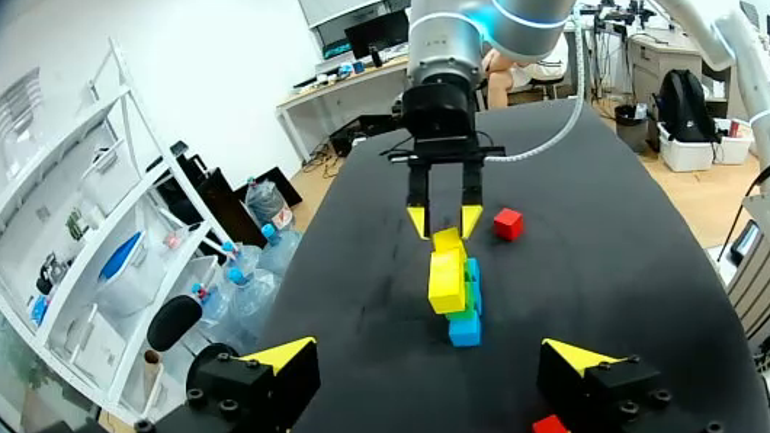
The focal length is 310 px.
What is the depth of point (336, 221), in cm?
60.3
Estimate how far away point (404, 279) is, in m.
0.437
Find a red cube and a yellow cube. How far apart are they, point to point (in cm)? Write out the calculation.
Red cube: at (507, 224), depth ≈ 41.7 cm
Yellow cube: at (446, 268), depth ≈ 30.9 cm
Gap across the image ≈ 10.4 cm
Depth gap = 41.7 − 30.9 = 10.8 cm
Total distance = √(gap across the image² + depth gap²) = √(10.4² + 10.8²) = 15.0 cm
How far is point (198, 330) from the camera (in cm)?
99.5
